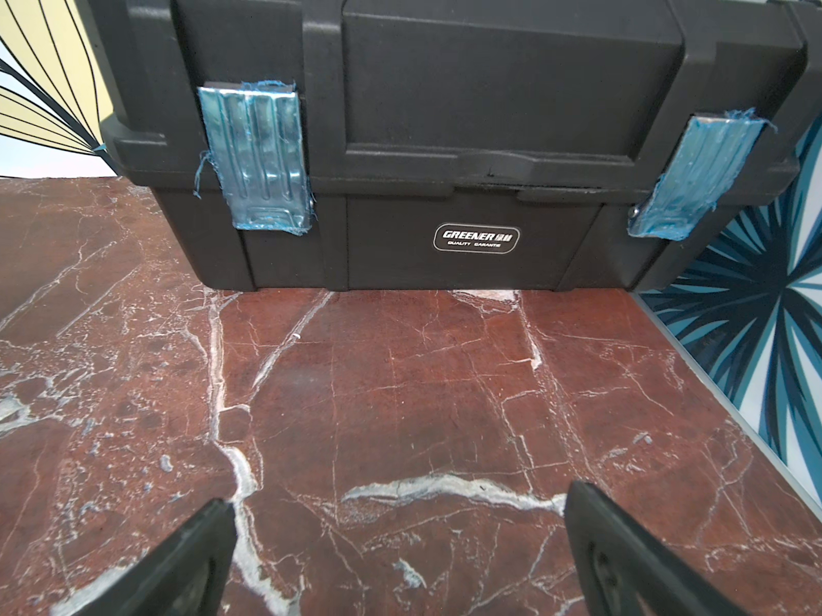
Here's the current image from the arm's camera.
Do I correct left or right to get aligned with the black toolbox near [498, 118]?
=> Right!
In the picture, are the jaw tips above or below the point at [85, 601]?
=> Above
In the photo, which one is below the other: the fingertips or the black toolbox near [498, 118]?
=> The fingertips
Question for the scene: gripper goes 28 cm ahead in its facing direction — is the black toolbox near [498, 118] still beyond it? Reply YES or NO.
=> NO
